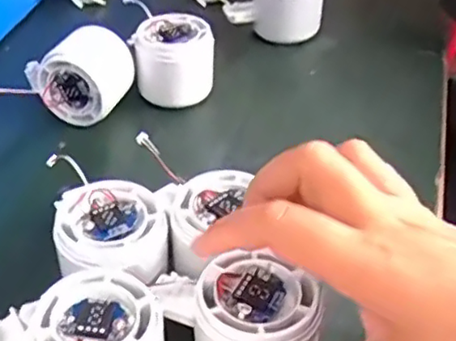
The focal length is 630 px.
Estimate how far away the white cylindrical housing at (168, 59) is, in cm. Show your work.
Endpoints: (168, 13), (168, 109)
Actual size: about 7.3 cm
Apparent size = 109 - 13 = 96 px
Depth = focal length * actual size / apparent size = 630 * 7.3 / 96 = 47.9 cm
